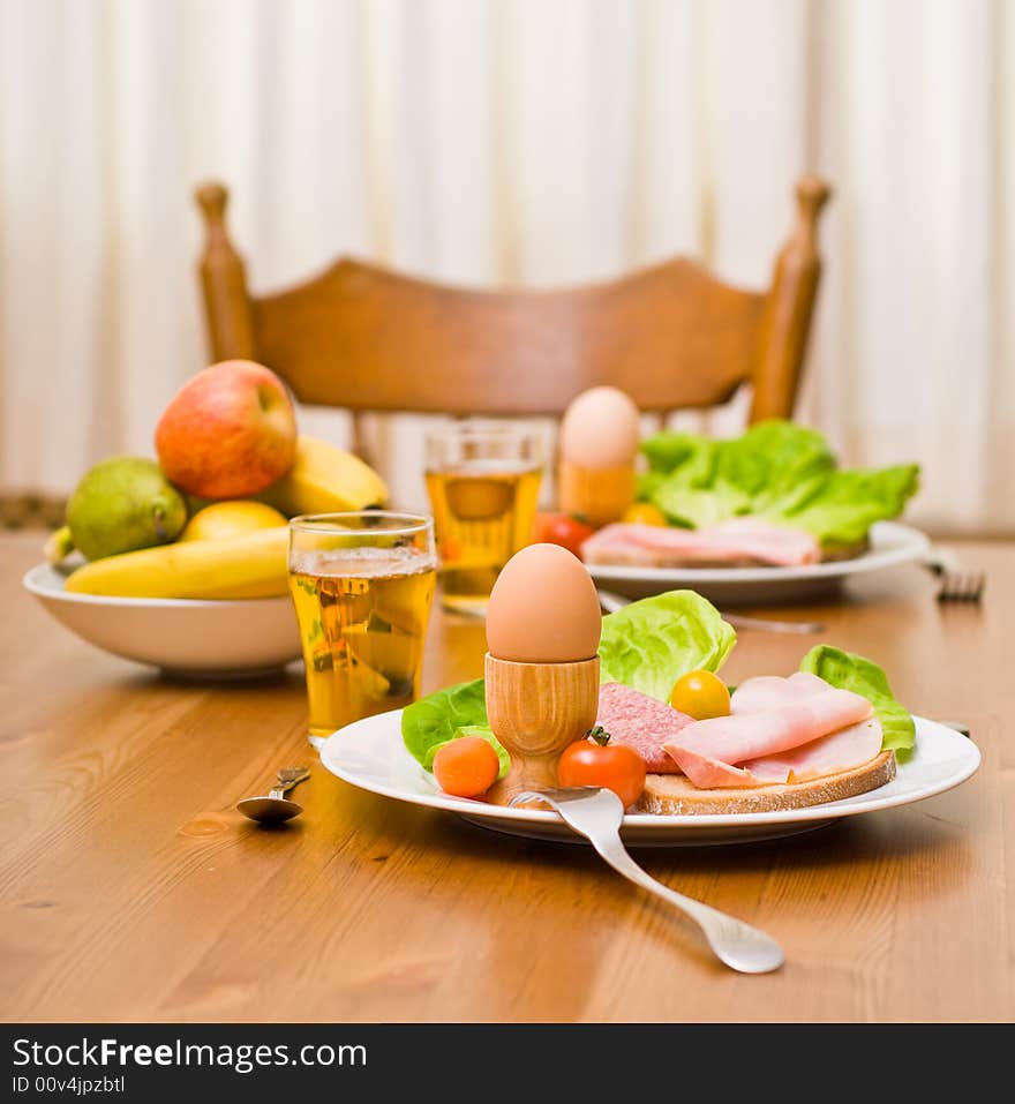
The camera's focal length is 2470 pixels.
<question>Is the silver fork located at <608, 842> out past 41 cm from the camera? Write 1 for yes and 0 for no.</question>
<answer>1</answer>
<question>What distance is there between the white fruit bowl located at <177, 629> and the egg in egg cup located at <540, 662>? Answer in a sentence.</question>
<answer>They're about 37.7 cm apart.</answer>
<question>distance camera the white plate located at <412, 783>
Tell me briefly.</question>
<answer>Maybe 105.1 cm.</answer>
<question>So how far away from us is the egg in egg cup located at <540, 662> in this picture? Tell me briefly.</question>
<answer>Roughly 101.8 cm.</answer>
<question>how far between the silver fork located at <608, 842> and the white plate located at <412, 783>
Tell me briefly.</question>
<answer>Straight line: 12.0 cm.</answer>
